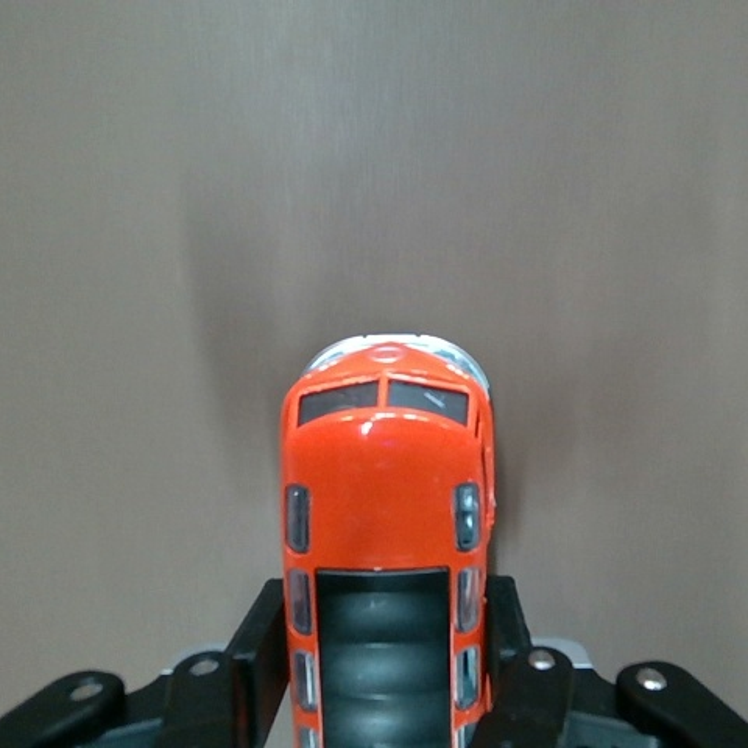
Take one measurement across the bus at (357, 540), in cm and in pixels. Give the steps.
Real size ≈ 4.2 cm
Opposite edges: (282, 540), (488, 540)
Size in pixels = 488 - 282 = 206 px
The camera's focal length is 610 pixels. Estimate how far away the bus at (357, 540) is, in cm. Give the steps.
Distance = focal length * real size / size in pixels = 610 * 4.2 / 206 = 12.4 cm
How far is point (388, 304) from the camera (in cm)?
16.1
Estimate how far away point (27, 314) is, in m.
0.160
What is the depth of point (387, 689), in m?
0.121
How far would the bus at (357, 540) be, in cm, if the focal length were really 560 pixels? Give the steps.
Distance = focal length * real size / size in pixels = 560 * 4.2 / 206 = 11.4 cm
